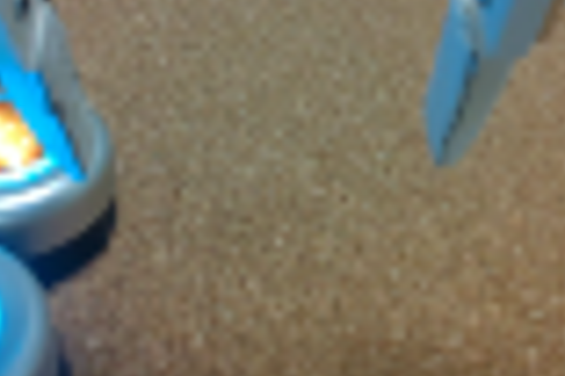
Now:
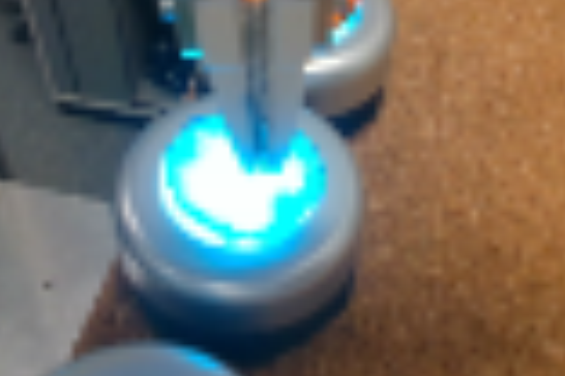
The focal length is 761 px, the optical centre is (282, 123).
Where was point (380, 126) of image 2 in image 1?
[110, 257]
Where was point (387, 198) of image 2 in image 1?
[107, 334]
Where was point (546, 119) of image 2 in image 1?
[278, 234]
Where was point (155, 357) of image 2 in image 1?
out of view
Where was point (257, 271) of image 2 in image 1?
out of view
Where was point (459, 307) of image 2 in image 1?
out of view
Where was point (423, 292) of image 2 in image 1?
out of view
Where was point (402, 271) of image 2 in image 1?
out of view
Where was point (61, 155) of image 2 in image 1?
out of view
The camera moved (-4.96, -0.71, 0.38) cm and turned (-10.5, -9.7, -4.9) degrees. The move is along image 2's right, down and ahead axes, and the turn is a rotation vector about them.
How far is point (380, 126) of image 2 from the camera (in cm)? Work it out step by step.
In image 1: (110, 257)
Lens distortion: small
With the camera's turn undone = (110, 257) rotated by (10.5, 9.7, 4.9) degrees = (239, 105)
Parallax in x = 239 − 380 = -141 px
Pixels from centre = 239 − 282 = -43 px
Depth = (focal length × move right − pixels from centre × move ahead) / parallax = (761 × (-4.96) − (-43) × 0.38) / (-141) = (-3774.56 − (-16.34)) / (-141) = -3758.22 / (-141) = 26.7 cm
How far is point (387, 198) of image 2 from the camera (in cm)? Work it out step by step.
In image 1: (107, 334)
Lens distortion: small
With the camera's turn undone = (107, 334) rotated by (10.5, 9.7, 4.9) degrees = (232, 177)
Parallax in x = 232 − 387 = -155 px
Pixels from centre = 232 − 282 = -50 px
Depth = (focal length × move right − pixels from centre × move ahead) / parallax = (761 × (-4.96) − (-50) × 0.38) / (-155) = (-3774.56 − (-19)) / (-155) = -3755.56 / (-155) = 24.2 cm
